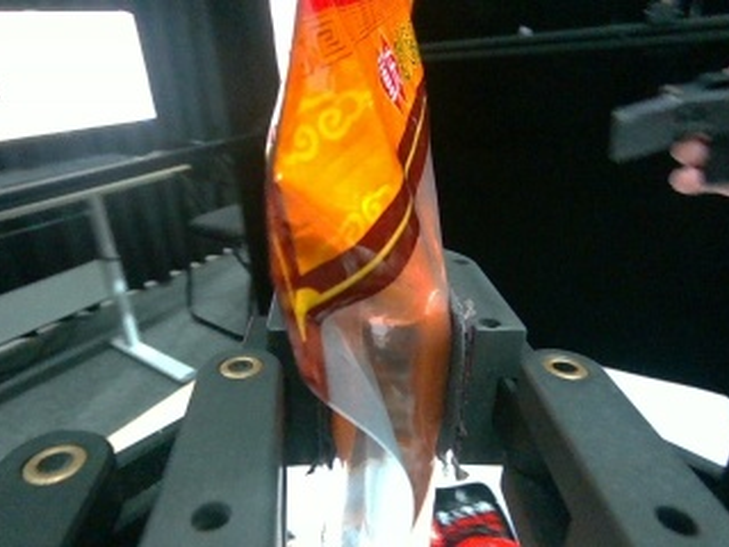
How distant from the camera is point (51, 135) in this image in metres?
1.46

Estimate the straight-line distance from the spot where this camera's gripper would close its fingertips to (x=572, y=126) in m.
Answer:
1.06

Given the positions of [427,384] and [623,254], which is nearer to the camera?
[427,384]

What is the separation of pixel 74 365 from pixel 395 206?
2129 mm

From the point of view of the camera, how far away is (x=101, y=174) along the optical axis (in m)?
1.14

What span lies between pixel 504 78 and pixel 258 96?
737 mm

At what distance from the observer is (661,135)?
27.6cm

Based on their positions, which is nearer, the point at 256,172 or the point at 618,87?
the point at 618,87

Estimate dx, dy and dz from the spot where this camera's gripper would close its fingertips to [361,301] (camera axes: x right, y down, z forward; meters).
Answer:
(-0.002, -0.004, -0.046)

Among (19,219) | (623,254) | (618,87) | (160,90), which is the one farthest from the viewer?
(160,90)

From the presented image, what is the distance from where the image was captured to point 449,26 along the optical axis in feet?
3.68

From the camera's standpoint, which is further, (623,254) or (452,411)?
(623,254)

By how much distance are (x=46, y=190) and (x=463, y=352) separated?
121.4cm

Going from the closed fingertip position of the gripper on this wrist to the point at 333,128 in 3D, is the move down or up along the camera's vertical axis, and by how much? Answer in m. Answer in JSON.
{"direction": "up", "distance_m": 0.025}

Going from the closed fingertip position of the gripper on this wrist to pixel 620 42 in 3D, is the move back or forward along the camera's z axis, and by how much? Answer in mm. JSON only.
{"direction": "forward", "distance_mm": 822}

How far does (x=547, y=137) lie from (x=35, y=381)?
73.48 inches

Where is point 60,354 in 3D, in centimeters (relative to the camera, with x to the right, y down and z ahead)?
(-123.0, 32.8, 190.8)

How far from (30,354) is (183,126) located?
1223 millimetres

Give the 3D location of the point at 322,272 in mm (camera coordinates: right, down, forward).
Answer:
(-6, 0, 66)

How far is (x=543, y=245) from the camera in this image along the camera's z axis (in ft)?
3.77

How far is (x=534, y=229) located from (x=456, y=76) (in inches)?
15.37

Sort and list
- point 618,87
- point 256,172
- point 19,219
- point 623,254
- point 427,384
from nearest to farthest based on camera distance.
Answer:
point 427,384 < point 618,87 < point 623,254 < point 256,172 < point 19,219

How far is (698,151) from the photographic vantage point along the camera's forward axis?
30.6 cm

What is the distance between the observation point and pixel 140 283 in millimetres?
2412

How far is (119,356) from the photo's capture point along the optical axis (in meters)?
1.87

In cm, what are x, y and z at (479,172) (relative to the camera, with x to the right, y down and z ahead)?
(27.0, -24.0, 119.4)

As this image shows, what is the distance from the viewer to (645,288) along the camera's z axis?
1.05 meters
